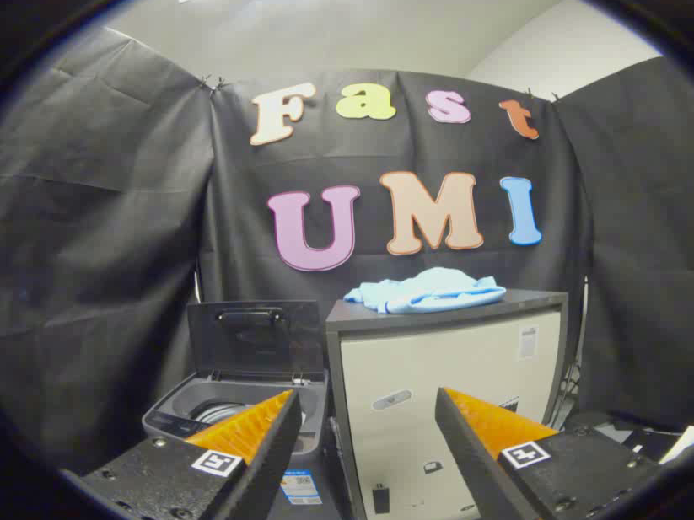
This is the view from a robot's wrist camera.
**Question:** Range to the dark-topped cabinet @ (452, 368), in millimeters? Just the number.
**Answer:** 356

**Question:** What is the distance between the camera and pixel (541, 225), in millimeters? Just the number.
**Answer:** 853

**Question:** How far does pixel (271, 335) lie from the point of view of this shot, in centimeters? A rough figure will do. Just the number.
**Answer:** 61

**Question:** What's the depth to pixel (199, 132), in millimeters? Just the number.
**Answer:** 814

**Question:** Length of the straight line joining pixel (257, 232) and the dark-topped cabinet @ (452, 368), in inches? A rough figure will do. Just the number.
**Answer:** 30

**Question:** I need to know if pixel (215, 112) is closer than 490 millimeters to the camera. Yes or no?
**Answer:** no

